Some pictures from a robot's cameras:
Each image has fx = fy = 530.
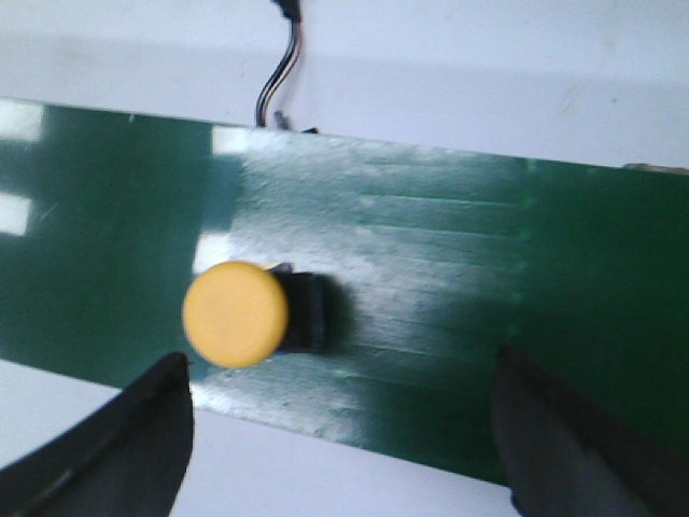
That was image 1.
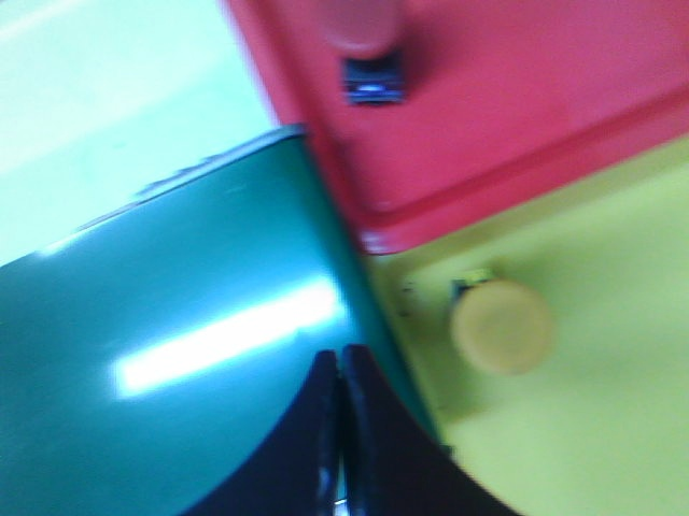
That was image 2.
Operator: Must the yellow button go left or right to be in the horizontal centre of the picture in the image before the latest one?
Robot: Right.
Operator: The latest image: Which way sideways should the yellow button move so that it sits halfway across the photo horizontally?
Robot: Left.
